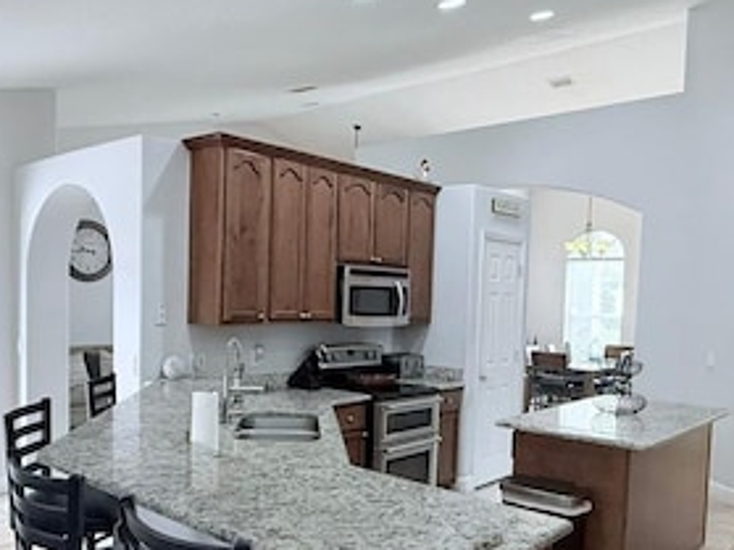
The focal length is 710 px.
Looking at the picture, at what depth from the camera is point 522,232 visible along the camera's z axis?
6.11 m

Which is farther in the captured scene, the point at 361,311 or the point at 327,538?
the point at 361,311

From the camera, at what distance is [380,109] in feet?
25.5

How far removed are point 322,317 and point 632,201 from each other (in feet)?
9.07

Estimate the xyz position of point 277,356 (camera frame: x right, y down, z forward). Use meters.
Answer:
(-0.64, 0.58, 4.89)

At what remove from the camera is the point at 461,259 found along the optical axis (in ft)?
18.6

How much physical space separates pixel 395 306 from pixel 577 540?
2.34m

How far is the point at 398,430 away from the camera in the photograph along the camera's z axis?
4612 mm

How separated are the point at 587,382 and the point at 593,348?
3.17m

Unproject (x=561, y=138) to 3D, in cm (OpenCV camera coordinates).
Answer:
(165, -114, 625)

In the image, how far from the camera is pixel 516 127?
6528mm

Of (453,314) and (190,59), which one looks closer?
(190,59)

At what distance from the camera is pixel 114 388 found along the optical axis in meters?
4.08

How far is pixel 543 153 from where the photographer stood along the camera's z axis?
6341 mm

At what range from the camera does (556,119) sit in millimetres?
6282

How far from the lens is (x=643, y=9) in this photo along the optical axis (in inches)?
210

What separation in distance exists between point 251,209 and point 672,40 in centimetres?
418

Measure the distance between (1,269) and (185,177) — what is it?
5.59 ft

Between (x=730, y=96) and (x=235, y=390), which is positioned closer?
(x=235, y=390)

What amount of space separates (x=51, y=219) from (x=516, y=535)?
13.6 feet

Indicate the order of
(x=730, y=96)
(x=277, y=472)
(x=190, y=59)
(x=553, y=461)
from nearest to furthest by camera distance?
(x=277, y=472) < (x=553, y=461) < (x=190, y=59) < (x=730, y=96)

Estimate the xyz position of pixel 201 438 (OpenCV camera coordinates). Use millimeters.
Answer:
(-558, 549, 2303)

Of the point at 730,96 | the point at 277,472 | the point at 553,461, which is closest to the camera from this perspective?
the point at 277,472
